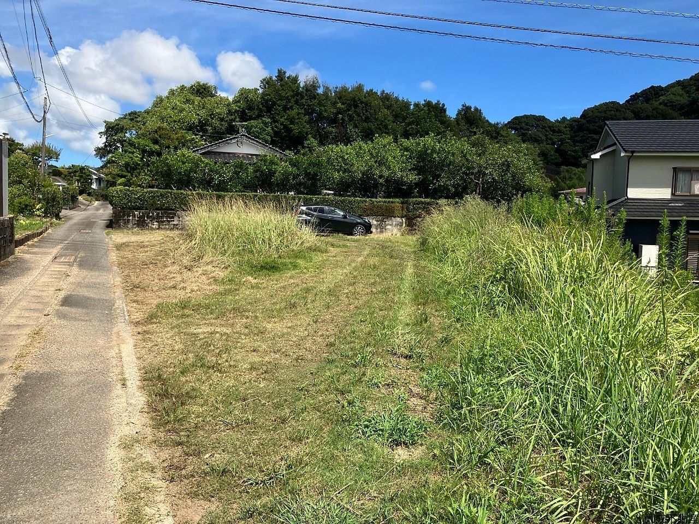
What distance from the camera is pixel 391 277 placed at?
10359mm

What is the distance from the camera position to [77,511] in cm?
279

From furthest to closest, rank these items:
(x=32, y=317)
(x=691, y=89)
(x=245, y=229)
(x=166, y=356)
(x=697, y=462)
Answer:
(x=691, y=89)
(x=245, y=229)
(x=32, y=317)
(x=166, y=356)
(x=697, y=462)

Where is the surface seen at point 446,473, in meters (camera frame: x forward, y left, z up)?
(3.11, -0.57, -1.25)

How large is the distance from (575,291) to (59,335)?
573 centimetres

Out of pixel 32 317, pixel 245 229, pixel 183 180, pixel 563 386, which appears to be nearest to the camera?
pixel 563 386

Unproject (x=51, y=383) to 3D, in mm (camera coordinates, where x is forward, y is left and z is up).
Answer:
(4570, 2585, -1054)

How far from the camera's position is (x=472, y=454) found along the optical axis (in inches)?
128

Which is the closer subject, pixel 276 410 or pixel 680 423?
pixel 680 423

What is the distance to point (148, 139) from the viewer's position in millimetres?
38281

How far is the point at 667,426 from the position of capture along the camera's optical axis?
2982mm

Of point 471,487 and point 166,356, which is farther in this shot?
point 166,356

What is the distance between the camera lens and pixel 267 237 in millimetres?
12531

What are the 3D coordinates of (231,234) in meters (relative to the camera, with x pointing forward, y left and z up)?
(12.39, 2.78, 0.65)

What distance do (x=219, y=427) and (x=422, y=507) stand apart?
1.69 meters

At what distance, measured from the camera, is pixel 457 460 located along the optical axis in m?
3.25

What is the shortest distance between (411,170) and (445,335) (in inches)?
888

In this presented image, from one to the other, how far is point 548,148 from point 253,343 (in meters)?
59.1

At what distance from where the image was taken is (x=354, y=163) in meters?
26.8

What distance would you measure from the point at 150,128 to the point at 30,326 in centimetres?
4088

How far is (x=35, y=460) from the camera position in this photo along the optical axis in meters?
3.28

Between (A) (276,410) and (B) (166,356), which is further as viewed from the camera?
(B) (166,356)

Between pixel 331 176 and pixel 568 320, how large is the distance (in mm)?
22683
